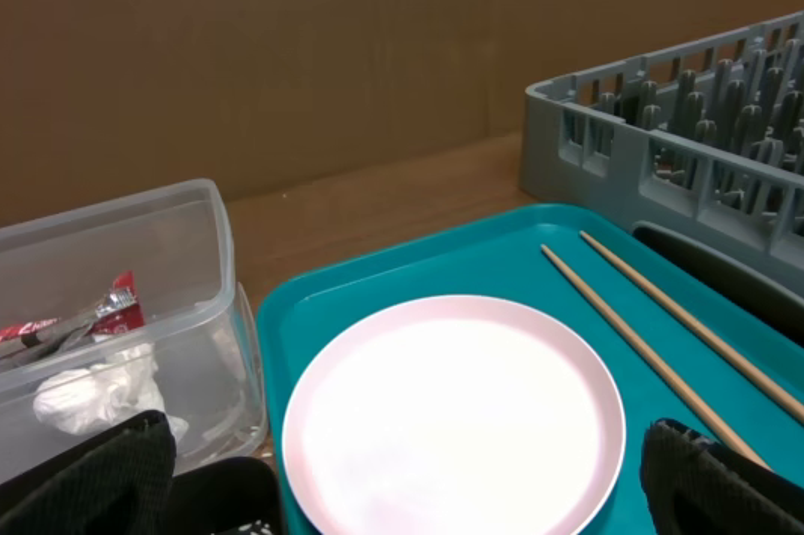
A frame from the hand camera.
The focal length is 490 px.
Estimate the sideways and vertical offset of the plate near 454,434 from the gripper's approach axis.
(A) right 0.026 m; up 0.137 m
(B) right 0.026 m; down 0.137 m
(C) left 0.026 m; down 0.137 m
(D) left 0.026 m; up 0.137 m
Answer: (B)
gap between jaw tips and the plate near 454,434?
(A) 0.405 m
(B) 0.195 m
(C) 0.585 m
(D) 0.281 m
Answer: (B)
